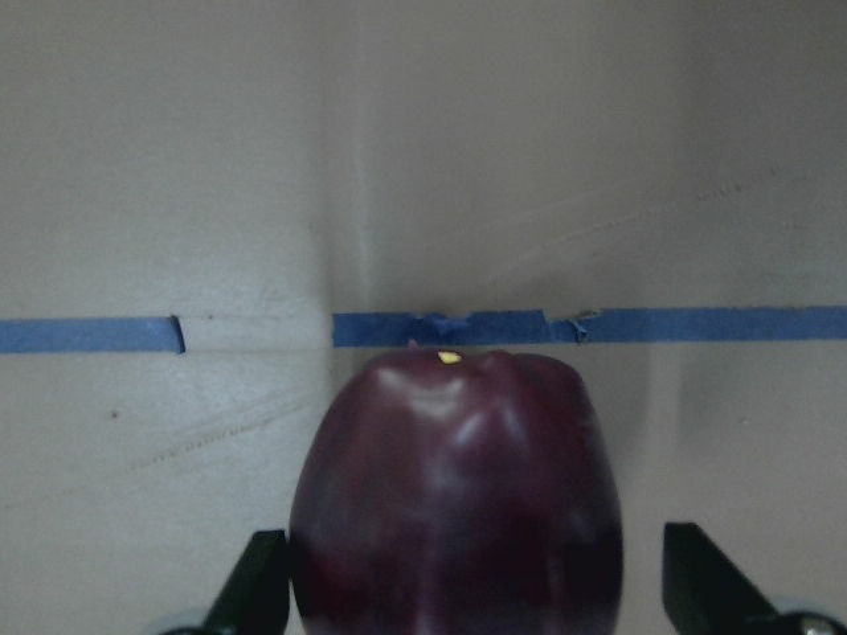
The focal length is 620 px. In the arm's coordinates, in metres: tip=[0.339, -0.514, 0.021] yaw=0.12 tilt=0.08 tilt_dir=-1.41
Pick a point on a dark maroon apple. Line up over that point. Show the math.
Dark maroon apple: at (457, 512)
Where the gripper would land: (471, 538)
Gap right in the picture ≈ -0.005 m
Gap up in the picture ≈ 0.018 m
Picture right, in the arm's axes = (cos(yaw), sin(yaw)) = (cos(0.12), sin(0.12)) = (0.993, 0.120)
Picture up, in the arm's axes = (-sin(yaw), cos(yaw)) = (-0.120, 0.993)
Move = gap right * picture right + gap up * picture up = -0.005 * (0.993, 0.120) + 0.018 * (-0.120, 0.993) = (-0.007, 0.017) m
Goal = tip + move = (0.339, -0.514) + (-0.007, 0.017) = (0.332, -0.497) m
Length of the move = sqrt((-0.007)^2 + 0.017^2) = 0.018 m
Already lined up (within 0.02 m)? 0.018 < 0.02, so yes
